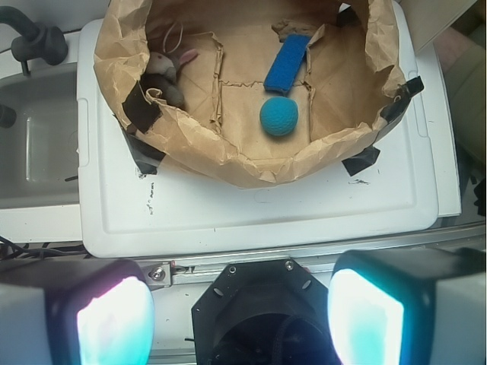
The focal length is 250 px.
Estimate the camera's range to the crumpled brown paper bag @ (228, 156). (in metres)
That's 0.162 metres.
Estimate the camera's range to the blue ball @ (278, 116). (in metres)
That's 0.257 metres.
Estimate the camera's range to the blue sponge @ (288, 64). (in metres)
That's 0.269 metres.
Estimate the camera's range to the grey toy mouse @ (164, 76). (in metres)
That's 0.258 metres.
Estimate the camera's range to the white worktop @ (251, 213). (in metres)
That's 0.278 metres.
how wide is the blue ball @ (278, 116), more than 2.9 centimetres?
Yes
